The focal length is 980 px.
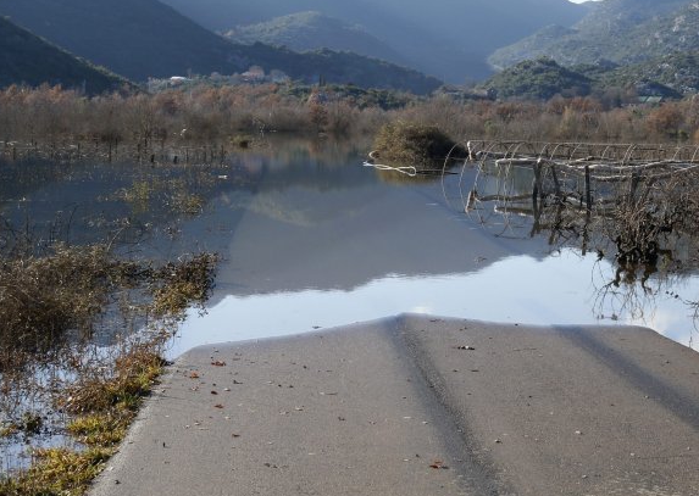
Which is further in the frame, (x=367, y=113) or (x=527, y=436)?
(x=367, y=113)

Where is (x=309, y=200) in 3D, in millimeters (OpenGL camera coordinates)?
(-1049, 1244, -25802)

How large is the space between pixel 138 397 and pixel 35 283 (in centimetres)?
317

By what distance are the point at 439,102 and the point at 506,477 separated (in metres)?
64.3

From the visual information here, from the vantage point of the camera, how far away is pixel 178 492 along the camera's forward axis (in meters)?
6.36

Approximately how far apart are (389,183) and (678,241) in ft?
44.4

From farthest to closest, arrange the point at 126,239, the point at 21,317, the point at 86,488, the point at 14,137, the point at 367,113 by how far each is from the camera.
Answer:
1. the point at 367,113
2. the point at 14,137
3. the point at 126,239
4. the point at 21,317
5. the point at 86,488

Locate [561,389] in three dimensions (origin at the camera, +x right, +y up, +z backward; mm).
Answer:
(1926, -1284, -8827)

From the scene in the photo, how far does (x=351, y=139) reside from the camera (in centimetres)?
5850

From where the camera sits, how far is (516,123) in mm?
55743

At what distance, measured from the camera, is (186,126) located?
2002 inches

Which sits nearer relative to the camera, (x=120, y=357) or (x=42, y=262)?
(x=120, y=357)

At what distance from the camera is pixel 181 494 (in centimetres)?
634

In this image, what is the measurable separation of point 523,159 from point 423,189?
702 centimetres

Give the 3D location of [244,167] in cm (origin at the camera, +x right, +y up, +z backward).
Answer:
(-375, 288, -3544)

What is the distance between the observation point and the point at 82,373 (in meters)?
9.03

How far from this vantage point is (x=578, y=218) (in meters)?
23.4

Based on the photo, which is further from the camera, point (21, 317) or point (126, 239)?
point (126, 239)

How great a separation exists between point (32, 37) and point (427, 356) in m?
65.8

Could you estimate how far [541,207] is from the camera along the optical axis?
1018 inches

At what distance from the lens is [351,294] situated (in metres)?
13.7

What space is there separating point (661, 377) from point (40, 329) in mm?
6388

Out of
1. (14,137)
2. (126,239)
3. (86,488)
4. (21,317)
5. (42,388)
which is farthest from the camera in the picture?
(14,137)
